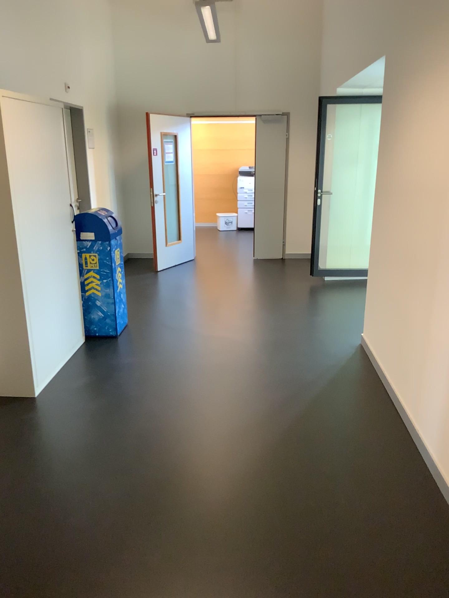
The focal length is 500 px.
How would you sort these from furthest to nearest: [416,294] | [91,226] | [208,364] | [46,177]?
[91,226] → [208,364] → [46,177] → [416,294]

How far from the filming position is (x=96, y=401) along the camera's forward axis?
3207 millimetres

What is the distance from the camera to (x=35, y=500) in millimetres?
2314

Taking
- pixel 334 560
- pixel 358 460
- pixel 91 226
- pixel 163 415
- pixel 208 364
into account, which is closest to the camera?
pixel 334 560

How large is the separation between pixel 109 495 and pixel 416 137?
2446 mm

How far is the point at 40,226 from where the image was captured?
3.31 m

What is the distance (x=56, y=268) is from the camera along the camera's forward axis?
3631 mm

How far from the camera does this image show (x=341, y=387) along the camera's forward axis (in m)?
3.35

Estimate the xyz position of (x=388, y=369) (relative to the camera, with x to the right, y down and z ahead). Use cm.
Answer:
(105, 46, 319)

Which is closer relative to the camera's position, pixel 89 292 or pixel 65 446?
pixel 65 446

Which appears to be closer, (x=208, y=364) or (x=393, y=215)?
(x=393, y=215)

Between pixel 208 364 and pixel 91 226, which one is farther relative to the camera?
pixel 91 226

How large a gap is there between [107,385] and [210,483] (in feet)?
4.27

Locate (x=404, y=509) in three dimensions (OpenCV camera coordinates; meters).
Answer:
(0.80, 0.95, 2.23)

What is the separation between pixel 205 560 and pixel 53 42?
460 centimetres

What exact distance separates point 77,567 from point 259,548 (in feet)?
2.37

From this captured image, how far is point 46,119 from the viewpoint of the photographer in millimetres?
3379

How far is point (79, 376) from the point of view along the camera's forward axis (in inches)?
141

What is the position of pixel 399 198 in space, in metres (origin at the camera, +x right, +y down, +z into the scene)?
(1.07, -0.61, 3.05)

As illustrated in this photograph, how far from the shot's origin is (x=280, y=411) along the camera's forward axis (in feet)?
10.0

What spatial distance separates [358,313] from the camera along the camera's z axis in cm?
485

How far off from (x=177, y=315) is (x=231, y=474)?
101 inches

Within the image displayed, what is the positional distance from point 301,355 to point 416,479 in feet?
5.11
